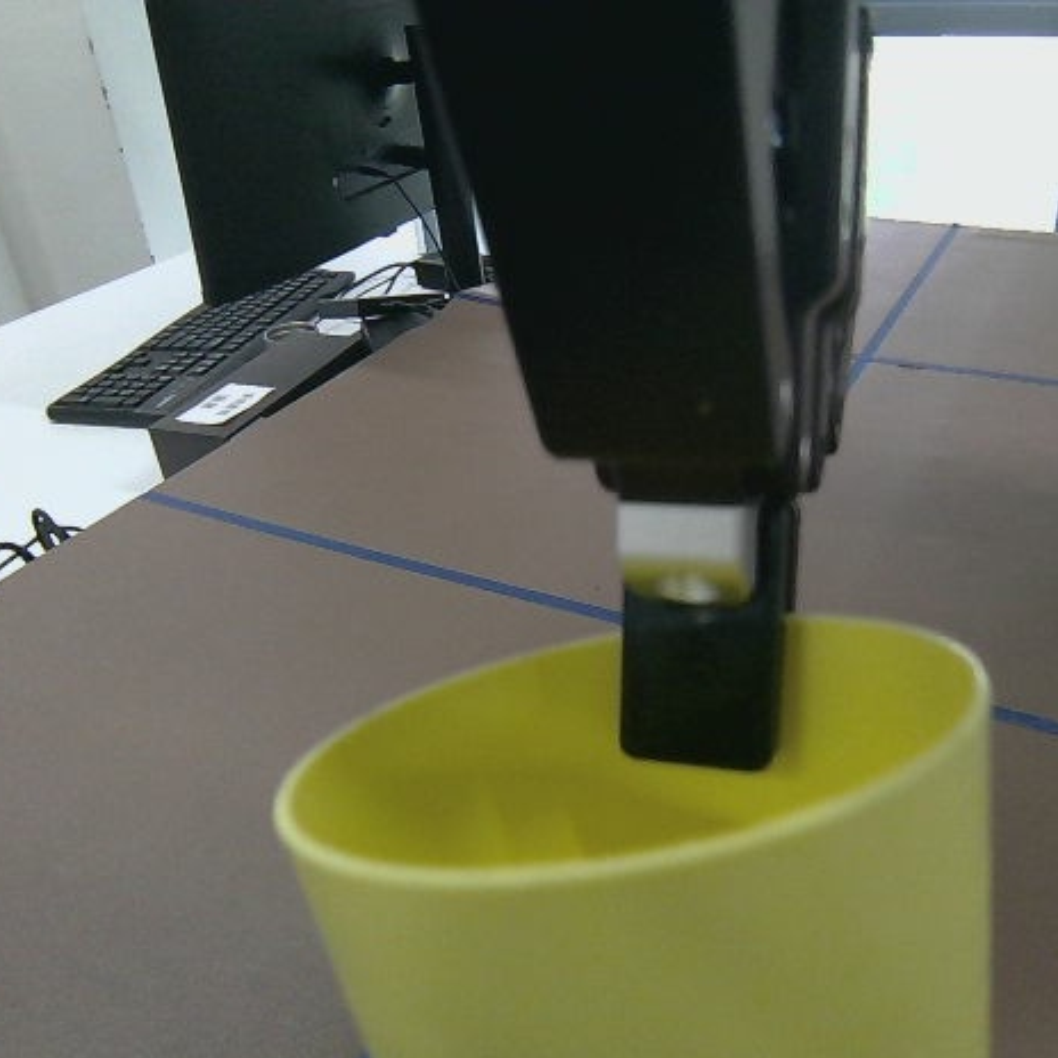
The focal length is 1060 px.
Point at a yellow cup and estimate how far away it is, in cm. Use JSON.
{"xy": [562, 913], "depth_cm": 12.9}
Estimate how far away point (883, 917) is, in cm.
13.9
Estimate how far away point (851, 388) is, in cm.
82.1
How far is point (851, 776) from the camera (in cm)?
19.1
